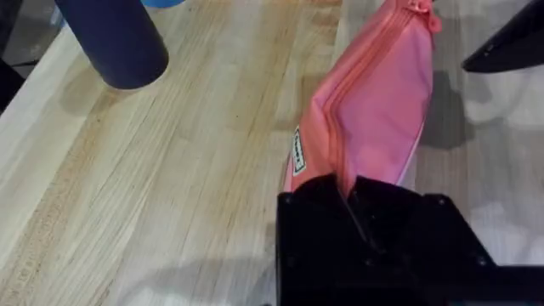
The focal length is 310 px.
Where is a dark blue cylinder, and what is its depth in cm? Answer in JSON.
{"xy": [114, 30], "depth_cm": 27.1}
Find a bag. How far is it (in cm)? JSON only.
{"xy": [358, 133], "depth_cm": 22.3}
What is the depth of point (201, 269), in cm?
24.5
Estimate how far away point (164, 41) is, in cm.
35.3
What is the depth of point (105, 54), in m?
0.29
